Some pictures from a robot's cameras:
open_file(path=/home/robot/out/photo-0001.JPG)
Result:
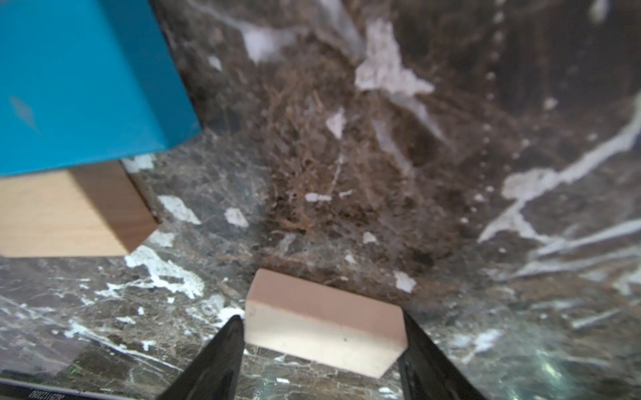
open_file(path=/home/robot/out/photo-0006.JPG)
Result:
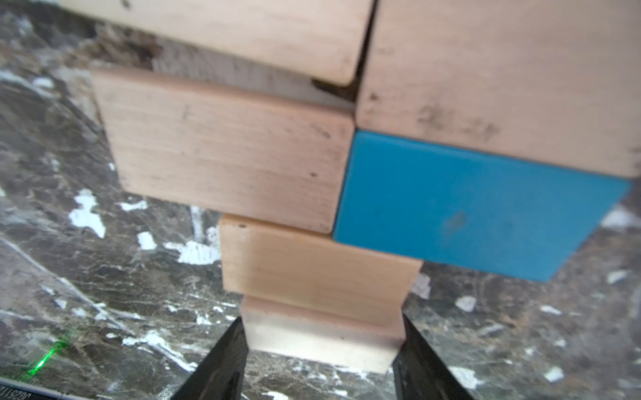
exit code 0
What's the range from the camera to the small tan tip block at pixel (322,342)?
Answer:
8.4 cm
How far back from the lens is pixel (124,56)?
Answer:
6.1 cm
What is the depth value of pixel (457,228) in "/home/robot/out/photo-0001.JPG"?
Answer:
6.9 cm
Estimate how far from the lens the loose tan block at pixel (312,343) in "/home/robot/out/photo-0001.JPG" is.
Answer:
8.6 cm
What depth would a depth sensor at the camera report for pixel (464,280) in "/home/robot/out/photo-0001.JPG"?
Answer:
8.0 cm
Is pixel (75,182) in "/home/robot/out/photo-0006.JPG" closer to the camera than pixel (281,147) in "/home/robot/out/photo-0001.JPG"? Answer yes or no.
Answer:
No
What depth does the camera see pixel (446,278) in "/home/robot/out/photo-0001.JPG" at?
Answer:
8.1 cm
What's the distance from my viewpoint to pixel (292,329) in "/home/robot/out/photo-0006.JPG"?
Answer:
8.1 cm
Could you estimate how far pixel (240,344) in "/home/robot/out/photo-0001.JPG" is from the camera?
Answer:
9.3 cm
